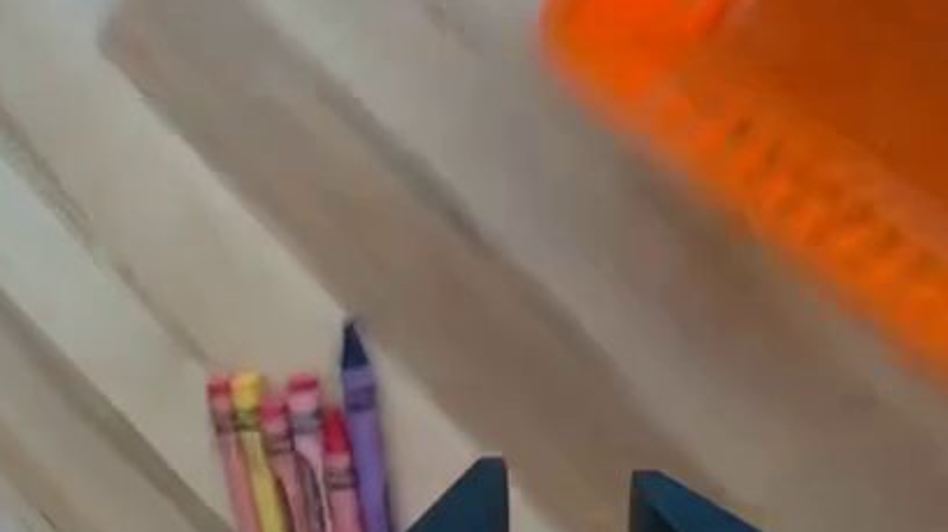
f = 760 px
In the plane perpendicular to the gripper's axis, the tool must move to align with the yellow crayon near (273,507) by 8.2 cm to the left and 6.1 cm down.
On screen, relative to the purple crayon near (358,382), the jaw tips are lower.
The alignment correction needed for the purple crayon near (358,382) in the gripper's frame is 5.3 cm to the left and 2.0 cm down.
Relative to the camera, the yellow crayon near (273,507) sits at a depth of 22.2 cm.
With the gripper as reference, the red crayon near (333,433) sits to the left.
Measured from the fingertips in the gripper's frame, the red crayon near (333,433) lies 6.2 cm to the left, 3.6 cm down and 9.6 cm forward.
